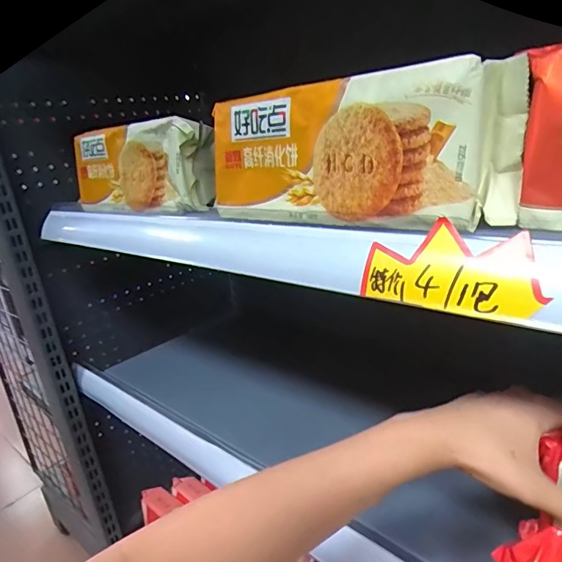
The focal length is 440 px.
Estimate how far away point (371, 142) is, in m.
0.287
